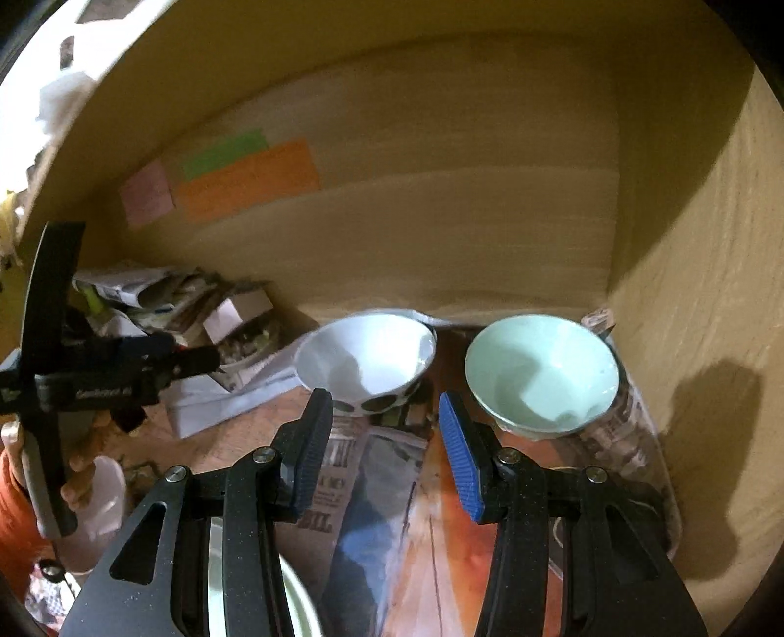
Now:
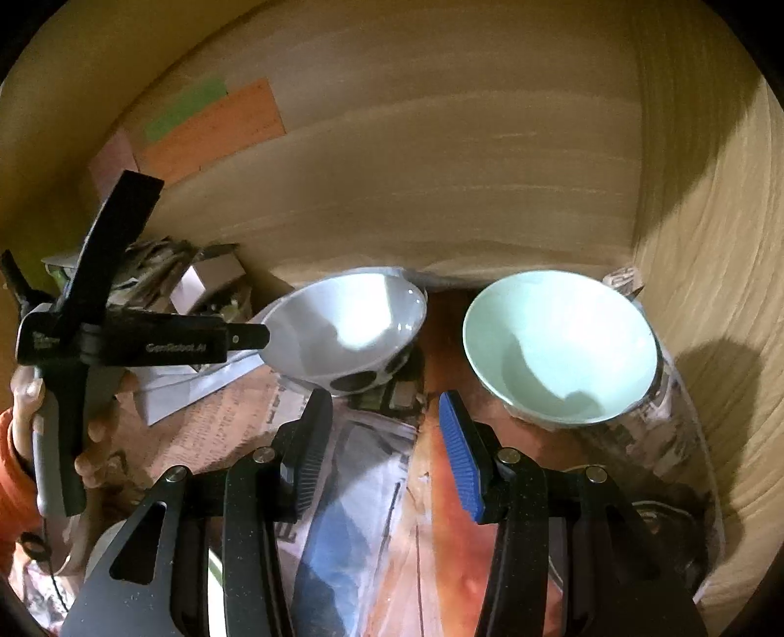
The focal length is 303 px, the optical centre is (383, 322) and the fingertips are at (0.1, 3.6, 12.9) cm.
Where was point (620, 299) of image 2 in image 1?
[592, 337]
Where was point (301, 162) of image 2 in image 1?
[332, 216]
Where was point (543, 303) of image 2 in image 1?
[531, 339]
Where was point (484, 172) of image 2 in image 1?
[485, 233]
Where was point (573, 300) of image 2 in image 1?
[555, 337]
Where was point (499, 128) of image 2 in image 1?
[499, 197]
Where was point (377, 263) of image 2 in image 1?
[392, 305]
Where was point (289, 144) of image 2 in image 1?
[323, 199]
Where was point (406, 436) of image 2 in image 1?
[419, 446]
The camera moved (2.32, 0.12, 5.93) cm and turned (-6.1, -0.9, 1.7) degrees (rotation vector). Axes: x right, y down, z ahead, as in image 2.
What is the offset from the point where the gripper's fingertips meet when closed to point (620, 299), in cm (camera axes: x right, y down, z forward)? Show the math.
Match in image 1: (592, 337)
Lens distortion: too large to triangulate
Estimated depth ≈ 19.2 cm
Right of the camera ≈ 19.5 cm
Down from the camera ≈ -1.9 cm
Offset = (right, down, depth) - fingertips = (19.5, -1.9, 19.2) - (0.1, 3.6, 12.9) = (19.4, -5.5, 6.3) cm
Between the fingers? no
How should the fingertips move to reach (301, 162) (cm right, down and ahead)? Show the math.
Match in image 1: (332, 216)
Lens distortion: too large to triangulate
Estimated depth ≈ 26.2 cm
Right of the camera ≈ -8.1 cm
Down from the camera ≈ -15.9 cm
Offset = (right, down, depth) - fingertips = (-8.1, -15.9, 26.2) - (0.1, 3.6, 12.9) = (-8.2, -19.5, 13.3) cm
Between the fingers? no
